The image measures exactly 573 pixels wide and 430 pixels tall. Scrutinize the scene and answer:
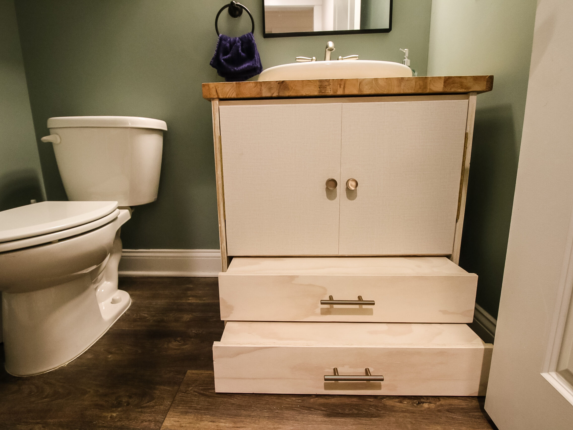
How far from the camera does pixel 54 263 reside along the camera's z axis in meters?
0.72

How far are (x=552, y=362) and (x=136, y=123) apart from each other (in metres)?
1.28

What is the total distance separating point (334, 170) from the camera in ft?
2.66

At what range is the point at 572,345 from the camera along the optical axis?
468 mm

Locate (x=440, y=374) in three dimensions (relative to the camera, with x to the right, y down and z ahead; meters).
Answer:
(0.35, 0.36, 0.68)

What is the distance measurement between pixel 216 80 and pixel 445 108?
891 mm

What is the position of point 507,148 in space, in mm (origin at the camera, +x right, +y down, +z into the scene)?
(585, -175, 807)

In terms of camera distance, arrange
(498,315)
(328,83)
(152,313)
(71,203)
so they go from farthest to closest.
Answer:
(152,313) > (71,203) > (328,83) > (498,315)

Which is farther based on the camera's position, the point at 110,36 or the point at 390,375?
the point at 110,36

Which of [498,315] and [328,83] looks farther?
[328,83]

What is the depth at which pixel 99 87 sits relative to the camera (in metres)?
1.27

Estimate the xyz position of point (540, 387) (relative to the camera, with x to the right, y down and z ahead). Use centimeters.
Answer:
(42, 29, 51)

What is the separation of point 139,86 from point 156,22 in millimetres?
264

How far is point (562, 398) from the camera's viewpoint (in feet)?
1.53

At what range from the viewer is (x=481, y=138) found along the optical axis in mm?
937

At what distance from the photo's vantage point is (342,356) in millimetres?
673

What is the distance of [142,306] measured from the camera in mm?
1154

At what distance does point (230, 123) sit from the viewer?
0.79 metres

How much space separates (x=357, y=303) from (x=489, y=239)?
1.54 feet

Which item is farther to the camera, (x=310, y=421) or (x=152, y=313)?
(x=152, y=313)

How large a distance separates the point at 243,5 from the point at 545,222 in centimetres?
123

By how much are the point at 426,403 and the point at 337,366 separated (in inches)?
9.1

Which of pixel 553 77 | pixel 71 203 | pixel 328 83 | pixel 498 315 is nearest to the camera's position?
pixel 553 77
